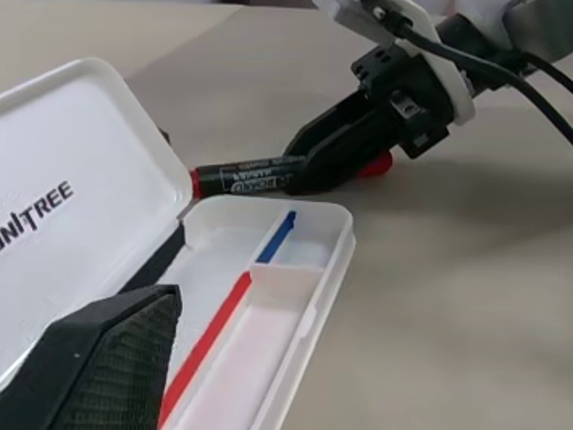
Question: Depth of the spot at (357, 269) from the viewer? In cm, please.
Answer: 30.6 cm

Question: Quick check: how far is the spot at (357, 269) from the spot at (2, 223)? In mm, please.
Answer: 153 mm

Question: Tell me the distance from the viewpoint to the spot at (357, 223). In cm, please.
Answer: 34.1 cm

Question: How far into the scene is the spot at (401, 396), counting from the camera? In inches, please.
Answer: 9.1 in

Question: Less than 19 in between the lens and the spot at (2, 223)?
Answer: yes

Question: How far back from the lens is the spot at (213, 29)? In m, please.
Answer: 0.723 m

